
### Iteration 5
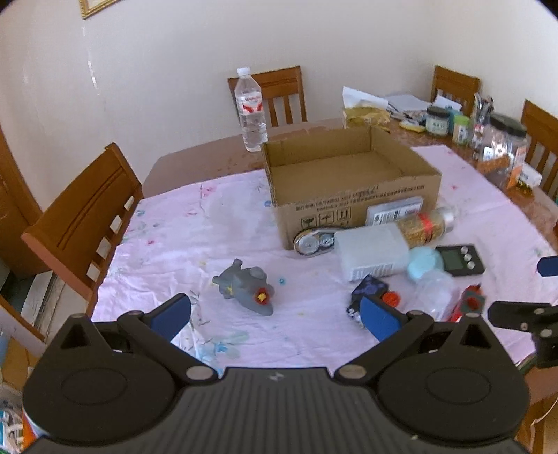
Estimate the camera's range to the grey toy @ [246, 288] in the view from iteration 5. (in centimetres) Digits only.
26


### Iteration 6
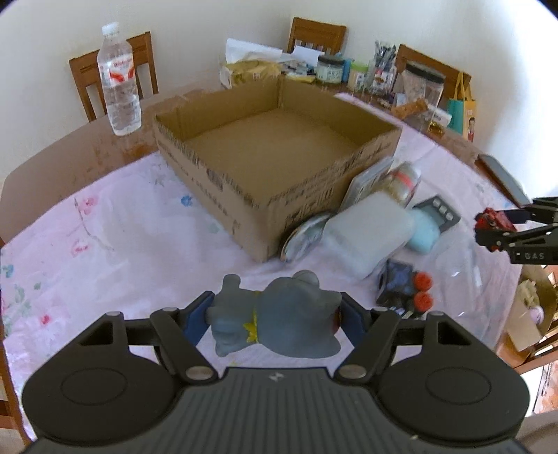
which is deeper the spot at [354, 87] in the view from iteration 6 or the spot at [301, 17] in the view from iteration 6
spot at [301, 17] in the view from iteration 6

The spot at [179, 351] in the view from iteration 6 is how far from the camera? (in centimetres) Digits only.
7

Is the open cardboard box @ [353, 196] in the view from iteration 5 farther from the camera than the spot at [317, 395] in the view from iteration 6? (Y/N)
Y

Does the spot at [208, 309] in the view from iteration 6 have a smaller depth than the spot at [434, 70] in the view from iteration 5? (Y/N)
Y

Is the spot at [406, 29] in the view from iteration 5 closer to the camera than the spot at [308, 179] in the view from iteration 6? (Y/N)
N

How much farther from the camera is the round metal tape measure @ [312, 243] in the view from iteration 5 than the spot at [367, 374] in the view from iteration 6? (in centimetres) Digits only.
28

